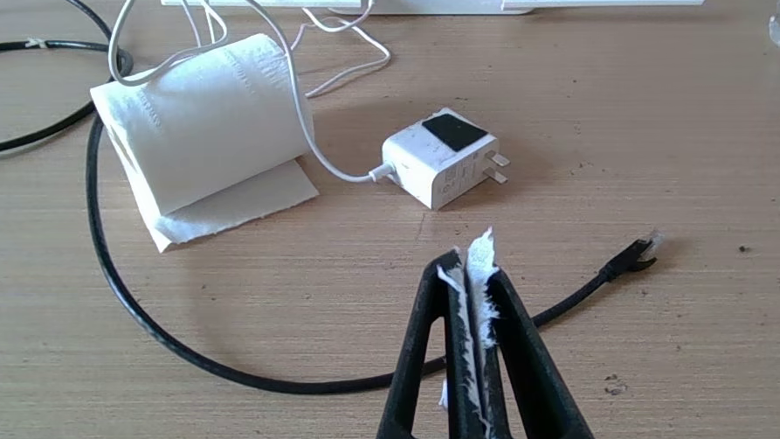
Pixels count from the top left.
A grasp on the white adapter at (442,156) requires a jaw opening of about 6.4 cm.
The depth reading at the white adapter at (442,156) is 33.6 cm.
